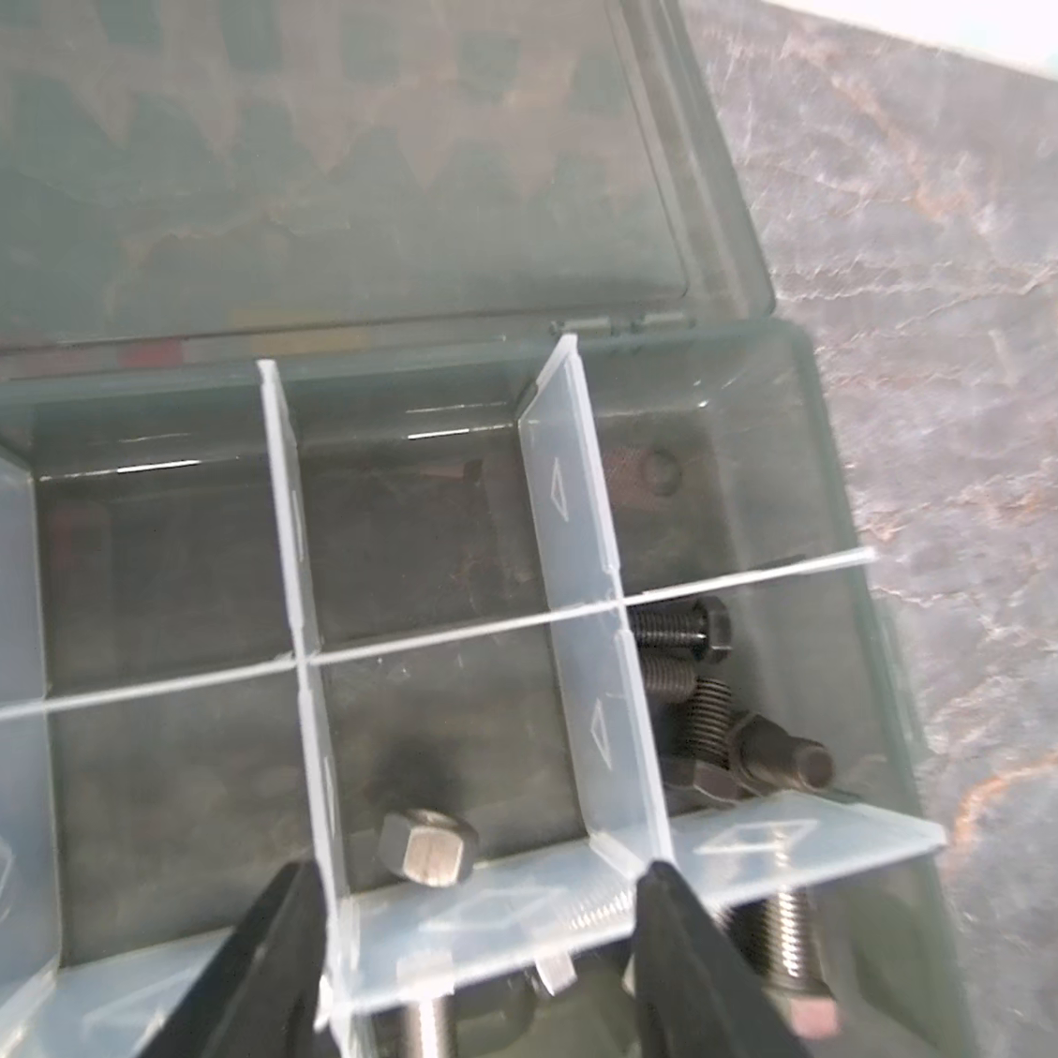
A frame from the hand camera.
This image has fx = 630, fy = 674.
Which side of the photo, top or bottom, should a crop start from so that the lid disappears before the silver screw at column 429, row 846? top
Which half, top or bottom, does the lid occupy after the frame is given a three-quarter turn anticlockwise? top
If a reach ended at the lid instead of the silver screw at column 429, row 846, which way must the arm go to fix it, right or left? right
Rotate this image 180 degrees: would the lid then appear lower than the silver screw at column 429, row 846? yes
